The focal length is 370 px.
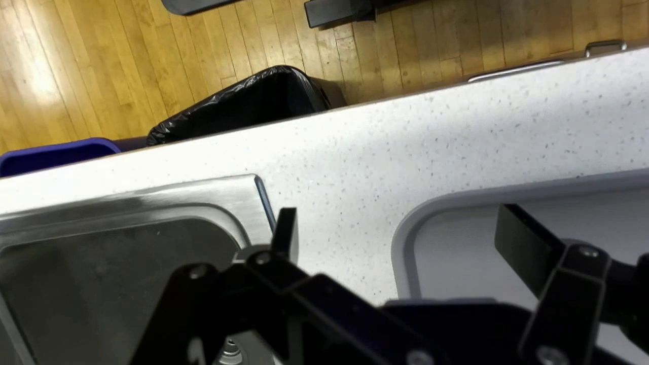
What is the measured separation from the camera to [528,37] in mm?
1052

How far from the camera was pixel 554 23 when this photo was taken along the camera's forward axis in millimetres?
1028

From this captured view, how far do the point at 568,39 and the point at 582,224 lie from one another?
956 mm

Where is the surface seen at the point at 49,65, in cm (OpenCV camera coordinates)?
(-104.4, -42.3, 139.0)

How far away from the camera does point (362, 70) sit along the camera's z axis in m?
1.176

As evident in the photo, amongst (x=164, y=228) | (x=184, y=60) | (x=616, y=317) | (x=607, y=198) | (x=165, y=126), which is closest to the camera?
(x=616, y=317)

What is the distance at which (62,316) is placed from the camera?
0.532m

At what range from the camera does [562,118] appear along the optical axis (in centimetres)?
29.4

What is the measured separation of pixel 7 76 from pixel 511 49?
1817 mm

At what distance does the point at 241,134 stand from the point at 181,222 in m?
0.127

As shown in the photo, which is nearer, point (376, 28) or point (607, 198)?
point (607, 198)

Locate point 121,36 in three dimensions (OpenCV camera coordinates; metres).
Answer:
(-0.724, -0.500, 1.301)

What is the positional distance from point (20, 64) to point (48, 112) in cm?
19.8

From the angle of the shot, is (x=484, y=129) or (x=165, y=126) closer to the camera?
(x=484, y=129)

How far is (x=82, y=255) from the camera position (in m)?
0.463

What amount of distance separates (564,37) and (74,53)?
5.325 feet

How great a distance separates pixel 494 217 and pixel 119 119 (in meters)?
1.444

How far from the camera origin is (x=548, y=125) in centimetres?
29.7

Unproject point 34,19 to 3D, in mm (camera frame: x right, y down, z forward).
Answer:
(-1070, -580, 1351)

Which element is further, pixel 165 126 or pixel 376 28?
pixel 376 28

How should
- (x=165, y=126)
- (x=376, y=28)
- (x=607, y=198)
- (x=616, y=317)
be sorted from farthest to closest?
(x=376, y=28)
(x=165, y=126)
(x=607, y=198)
(x=616, y=317)

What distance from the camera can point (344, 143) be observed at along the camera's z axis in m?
0.335

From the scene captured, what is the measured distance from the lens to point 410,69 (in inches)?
45.18
